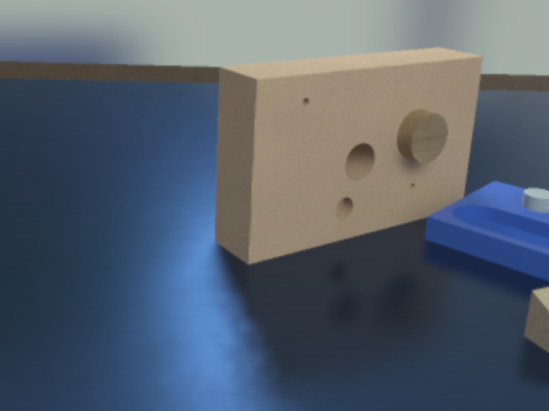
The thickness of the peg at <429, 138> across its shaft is 3.7 centimeters.
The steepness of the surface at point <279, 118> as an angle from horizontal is 90 deg.
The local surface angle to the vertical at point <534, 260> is 0 deg.
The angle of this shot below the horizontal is 22 deg.
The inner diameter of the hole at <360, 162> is 2.7 centimeters.
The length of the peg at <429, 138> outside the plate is 1.4 centimeters.
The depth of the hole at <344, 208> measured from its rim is 0.9 centimeters.
